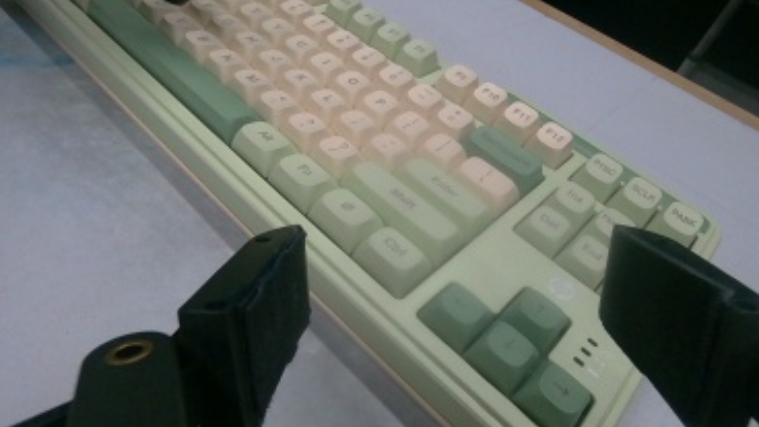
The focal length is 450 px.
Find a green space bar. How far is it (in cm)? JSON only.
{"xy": [194, 85], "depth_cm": 18.5}
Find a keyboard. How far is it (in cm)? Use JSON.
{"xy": [349, 137], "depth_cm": 18.8}
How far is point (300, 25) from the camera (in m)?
0.234
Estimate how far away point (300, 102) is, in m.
0.199
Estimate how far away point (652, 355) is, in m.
0.084
